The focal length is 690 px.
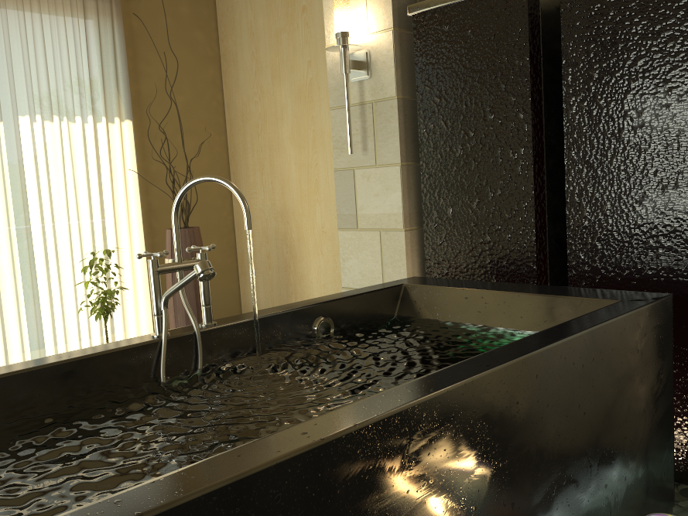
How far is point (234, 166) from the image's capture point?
4.73 metres

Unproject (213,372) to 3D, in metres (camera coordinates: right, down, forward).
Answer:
(-0.37, 0.33, 1.98)

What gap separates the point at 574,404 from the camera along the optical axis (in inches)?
67.1

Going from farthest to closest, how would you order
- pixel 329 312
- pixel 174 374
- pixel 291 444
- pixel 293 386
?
pixel 329 312, pixel 174 374, pixel 293 386, pixel 291 444

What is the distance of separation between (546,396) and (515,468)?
19 centimetres

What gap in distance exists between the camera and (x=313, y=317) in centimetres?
239

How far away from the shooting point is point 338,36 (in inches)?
126

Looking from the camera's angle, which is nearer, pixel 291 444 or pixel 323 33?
pixel 291 444

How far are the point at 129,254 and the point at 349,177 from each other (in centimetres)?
160

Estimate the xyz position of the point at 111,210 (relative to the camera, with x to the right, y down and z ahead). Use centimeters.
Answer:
(-139, -28, 417)

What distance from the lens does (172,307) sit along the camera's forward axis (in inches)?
146

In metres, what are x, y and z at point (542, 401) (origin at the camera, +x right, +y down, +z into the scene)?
(0.47, 0.34, 1.59)

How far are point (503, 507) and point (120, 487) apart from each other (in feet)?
2.63

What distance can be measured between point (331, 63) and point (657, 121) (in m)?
1.67

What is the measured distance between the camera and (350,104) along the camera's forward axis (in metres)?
3.28

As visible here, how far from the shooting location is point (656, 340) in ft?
6.73

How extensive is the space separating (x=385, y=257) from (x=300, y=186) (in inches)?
43.2

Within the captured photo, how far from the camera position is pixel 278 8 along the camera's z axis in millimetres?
4195

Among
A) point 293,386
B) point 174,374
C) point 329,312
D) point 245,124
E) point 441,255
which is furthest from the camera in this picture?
point 245,124

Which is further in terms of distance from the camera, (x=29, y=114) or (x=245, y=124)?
(x=245, y=124)

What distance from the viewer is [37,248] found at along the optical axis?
3878 millimetres

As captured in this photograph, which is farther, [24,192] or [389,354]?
[24,192]

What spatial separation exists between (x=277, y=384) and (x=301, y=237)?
99.1 inches
